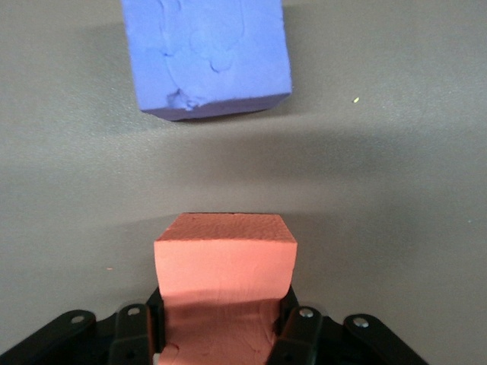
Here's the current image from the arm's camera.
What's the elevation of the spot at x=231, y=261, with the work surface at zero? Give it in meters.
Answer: Measured up from the work surface, the spot at x=231, y=261 is at 0.060m.
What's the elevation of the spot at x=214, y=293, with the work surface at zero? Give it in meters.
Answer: The spot at x=214, y=293 is 0.058m above the work surface.
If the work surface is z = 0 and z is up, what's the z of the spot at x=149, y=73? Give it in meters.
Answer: Measured up from the work surface, the spot at x=149, y=73 is at 0.054m.
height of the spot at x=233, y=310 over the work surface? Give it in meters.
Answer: Measured up from the work surface, the spot at x=233, y=310 is at 0.057m.
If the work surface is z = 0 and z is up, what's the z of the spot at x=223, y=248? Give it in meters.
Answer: Measured up from the work surface, the spot at x=223, y=248 is at 0.060m.
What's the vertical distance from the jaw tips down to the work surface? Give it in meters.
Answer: The fingertips are 0.023m off the work surface.
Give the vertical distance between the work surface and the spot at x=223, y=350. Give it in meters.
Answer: Relative to the work surface, the height of the spot at x=223, y=350 is 0.056m.
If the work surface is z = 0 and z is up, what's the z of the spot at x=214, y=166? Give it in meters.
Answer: Relative to the work surface, the height of the spot at x=214, y=166 is 0.000m.
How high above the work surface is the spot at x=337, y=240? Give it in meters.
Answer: The spot at x=337, y=240 is 0.000m above the work surface.
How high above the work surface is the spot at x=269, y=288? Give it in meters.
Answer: The spot at x=269, y=288 is 0.058m above the work surface.
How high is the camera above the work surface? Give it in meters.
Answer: The camera is 0.177m above the work surface.
